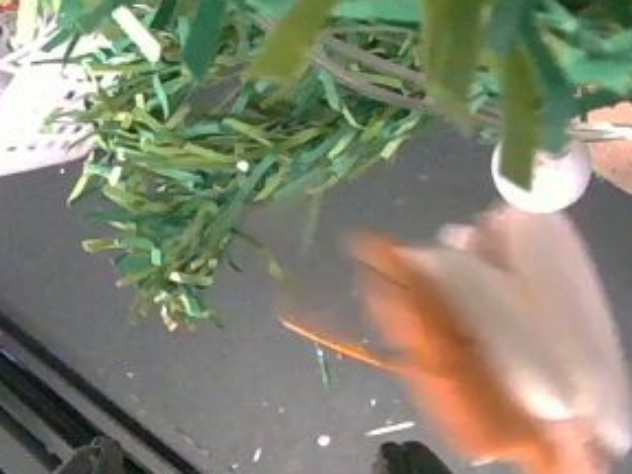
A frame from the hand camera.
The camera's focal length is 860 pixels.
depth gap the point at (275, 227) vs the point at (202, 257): 22.8 cm.
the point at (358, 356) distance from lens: 37.3 cm.
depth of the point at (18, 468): 46.3 cm.
